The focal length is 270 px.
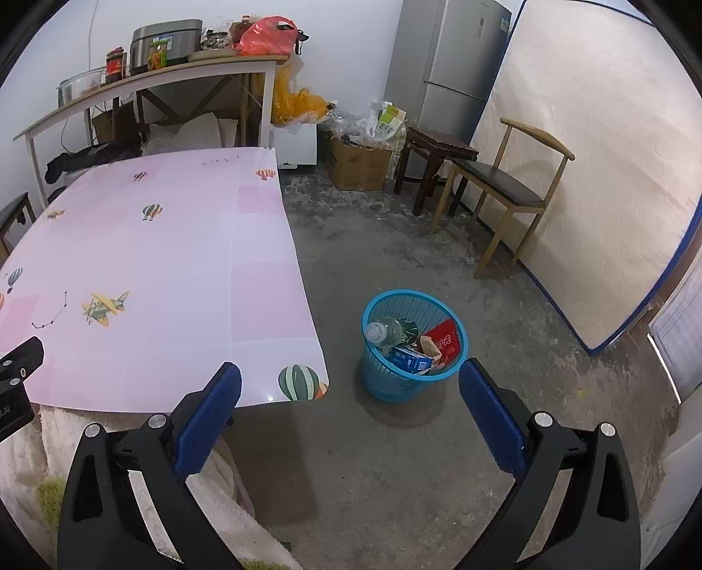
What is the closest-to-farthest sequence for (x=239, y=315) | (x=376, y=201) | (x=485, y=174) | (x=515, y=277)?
(x=239, y=315) → (x=485, y=174) → (x=515, y=277) → (x=376, y=201)

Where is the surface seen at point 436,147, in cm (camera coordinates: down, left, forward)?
(-69.8, -43.5, 114.2)

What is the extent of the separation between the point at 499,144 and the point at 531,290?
2.979 ft

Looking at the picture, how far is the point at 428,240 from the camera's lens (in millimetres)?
1267

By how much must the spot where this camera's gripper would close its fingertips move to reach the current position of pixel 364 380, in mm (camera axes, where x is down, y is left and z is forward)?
(199, -42, 541)

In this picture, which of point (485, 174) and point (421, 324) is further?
point (485, 174)

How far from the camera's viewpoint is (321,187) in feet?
4.955

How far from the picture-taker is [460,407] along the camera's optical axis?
676mm

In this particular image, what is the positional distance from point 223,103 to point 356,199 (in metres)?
1.111

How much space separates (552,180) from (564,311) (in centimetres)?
63.1

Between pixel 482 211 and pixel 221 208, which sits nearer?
pixel 221 208

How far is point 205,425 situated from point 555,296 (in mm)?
1476

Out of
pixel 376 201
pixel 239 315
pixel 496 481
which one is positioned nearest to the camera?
pixel 239 315

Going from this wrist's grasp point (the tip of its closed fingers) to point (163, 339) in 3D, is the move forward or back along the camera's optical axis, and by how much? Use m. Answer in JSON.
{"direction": "forward", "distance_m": 0.056}

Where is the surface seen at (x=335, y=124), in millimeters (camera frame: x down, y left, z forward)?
(-1041, 78, 1474)

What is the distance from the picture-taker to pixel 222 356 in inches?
7.38

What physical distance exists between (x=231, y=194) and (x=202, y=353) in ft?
0.916

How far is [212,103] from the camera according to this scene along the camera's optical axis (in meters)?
1.268

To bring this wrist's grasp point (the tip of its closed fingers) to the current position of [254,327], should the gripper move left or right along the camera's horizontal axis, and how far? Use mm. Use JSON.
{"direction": "left", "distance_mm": 78}

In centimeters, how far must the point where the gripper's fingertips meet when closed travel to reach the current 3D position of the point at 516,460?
8.9

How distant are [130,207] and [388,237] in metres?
1.066

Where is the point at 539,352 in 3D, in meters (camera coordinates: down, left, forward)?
(0.250, -0.762, 0.853)

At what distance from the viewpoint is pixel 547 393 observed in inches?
28.22

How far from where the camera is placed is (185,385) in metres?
0.163

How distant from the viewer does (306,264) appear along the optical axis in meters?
1.015

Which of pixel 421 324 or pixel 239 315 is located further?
pixel 421 324

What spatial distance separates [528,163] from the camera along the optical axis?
1121mm
